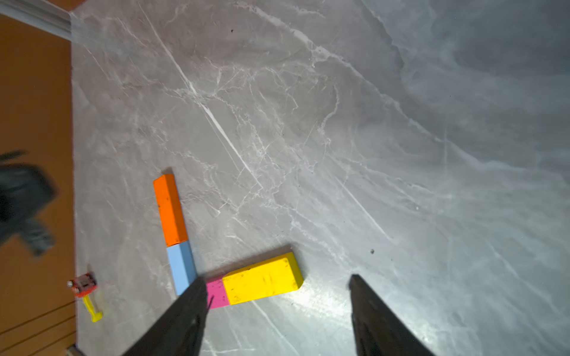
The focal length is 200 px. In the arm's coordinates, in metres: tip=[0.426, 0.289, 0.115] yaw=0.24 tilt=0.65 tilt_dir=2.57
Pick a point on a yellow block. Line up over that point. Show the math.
Yellow block: pixel (272, 277)
Spot straight below the gripper: (330, 232)
Gap right in the picture ≈ -0.053 m
Gap up in the picture ≈ -0.046 m
Picture right, in the arm's axes = (cos(yaw), sin(yaw)) = (cos(0.24), sin(0.24)) = (0.971, 0.238)
Picture up, in the arm's axes = (-sin(yaw), cos(yaw)) = (-0.238, 0.971)
Move = gap right × picture right + gap up × picture up = -0.053 × (0.971, 0.238) + (-0.046) × (-0.238, 0.971) = (-0.041, -0.057) m
Goal = tip + move = (0.426, 0.289) + (-0.041, -0.057) = (0.385, 0.232) m
Distance to move = √((-0.041)² + (-0.057)²) = 0.070 m
Already lined up (within 0.02 m)? 0.070 ≥ 0.02, so no
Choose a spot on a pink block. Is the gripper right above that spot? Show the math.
Pink block: pixel (216, 291)
Spot straight below the gripper: (330, 232)
Gap right in the picture ≈ -0.127 m
Gap up in the picture ≈ -0.079 m
Picture right, in the arm's axes = (cos(yaw), sin(yaw)) = (cos(0.24), sin(0.24)) = (0.971, 0.238)
Picture up, in the arm's axes = (-sin(yaw), cos(yaw)) = (-0.238, 0.971)
Move = gap right × picture right + gap up × picture up = -0.127 × (0.971, 0.238) + (-0.079) × (-0.238, 0.971) = (-0.105, -0.107) m
Goal = tip + move = (0.426, 0.289) + (-0.105, -0.107) = (0.321, 0.182) m
Distance to move = √((-0.105)² + (-0.107)²) = 0.150 m
Lined up (within 0.02 m)? 0.150 ≥ 0.02, so no
